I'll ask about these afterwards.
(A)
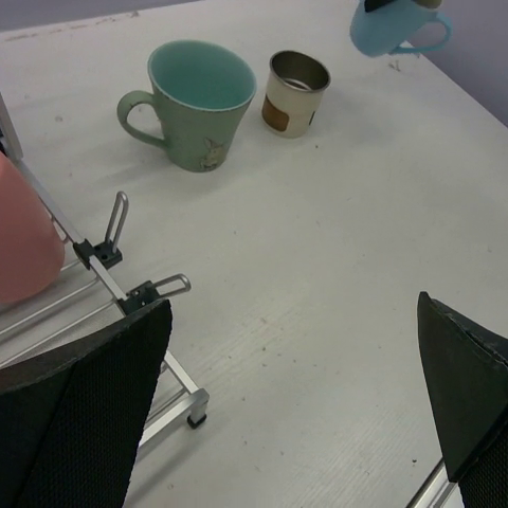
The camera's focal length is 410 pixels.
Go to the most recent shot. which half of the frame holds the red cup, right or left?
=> left
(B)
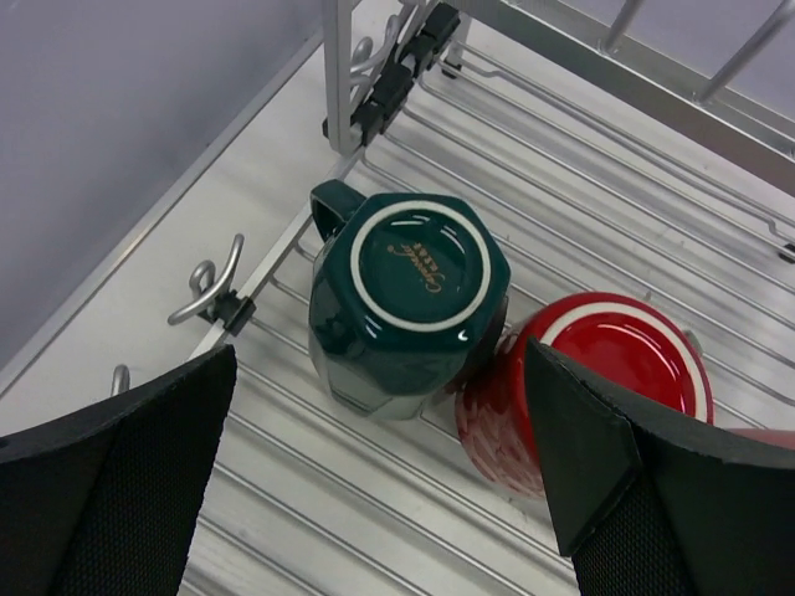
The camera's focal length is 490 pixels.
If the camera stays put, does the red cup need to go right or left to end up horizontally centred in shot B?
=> left
